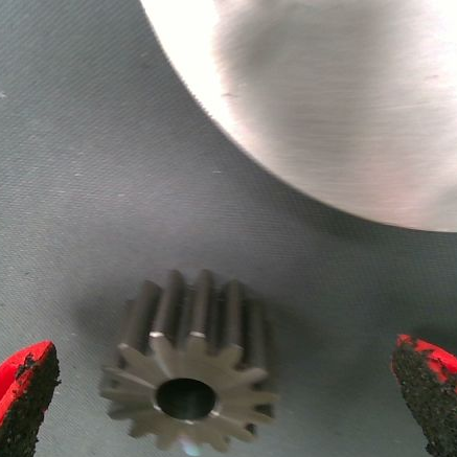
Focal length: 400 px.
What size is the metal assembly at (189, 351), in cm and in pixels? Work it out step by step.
Real size: about 4.5 cm
Endpoints: (189, 288), (189, 454)
Size in the image = 454 - 288 = 166 px
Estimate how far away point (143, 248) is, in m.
0.102
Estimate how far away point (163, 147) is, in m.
0.089
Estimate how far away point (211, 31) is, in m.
0.073
